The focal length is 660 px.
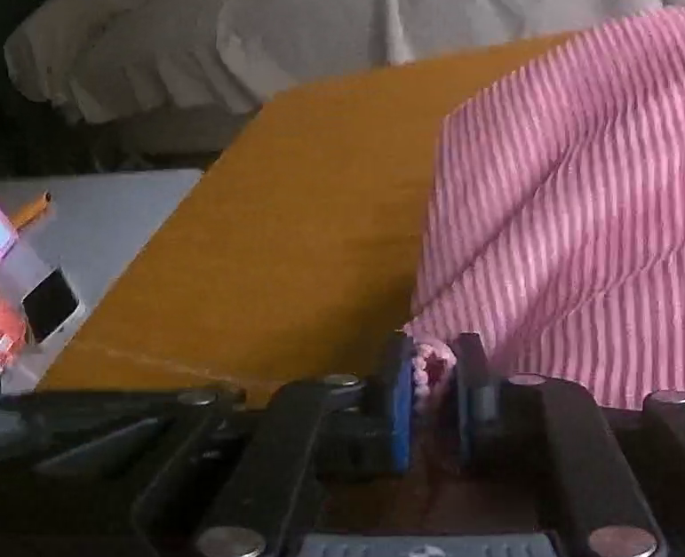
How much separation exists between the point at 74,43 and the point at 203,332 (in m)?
2.09

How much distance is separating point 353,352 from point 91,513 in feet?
0.67

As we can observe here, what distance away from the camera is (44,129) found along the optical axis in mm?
2220

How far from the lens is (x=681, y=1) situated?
2.375 feet

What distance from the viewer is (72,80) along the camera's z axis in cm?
197.9

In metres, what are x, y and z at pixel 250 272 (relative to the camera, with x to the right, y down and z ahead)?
(-0.049, -0.003, 0.350)

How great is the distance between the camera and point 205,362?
31.0 cm

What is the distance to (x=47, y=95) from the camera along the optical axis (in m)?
2.07

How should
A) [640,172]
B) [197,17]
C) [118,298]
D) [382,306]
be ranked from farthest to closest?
[197,17], [118,298], [382,306], [640,172]

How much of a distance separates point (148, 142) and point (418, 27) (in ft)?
3.61

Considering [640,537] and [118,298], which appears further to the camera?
[118,298]

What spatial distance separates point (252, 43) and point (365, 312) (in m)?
1.17

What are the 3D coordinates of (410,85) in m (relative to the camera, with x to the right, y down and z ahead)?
(0.044, -0.125, 0.418)

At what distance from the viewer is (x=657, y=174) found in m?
0.14

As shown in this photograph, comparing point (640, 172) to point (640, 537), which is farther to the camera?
point (640, 172)

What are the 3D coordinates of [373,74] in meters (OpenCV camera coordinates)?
(0.021, -0.147, 0.462)

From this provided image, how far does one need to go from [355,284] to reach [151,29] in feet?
5.19

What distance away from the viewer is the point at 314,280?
31.5 centimetres

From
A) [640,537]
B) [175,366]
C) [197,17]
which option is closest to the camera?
[640,537]

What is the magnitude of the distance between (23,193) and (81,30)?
1.17m

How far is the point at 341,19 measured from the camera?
3.688 ft

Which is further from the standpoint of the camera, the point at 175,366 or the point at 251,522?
the point at 175,366

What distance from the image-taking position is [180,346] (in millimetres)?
331
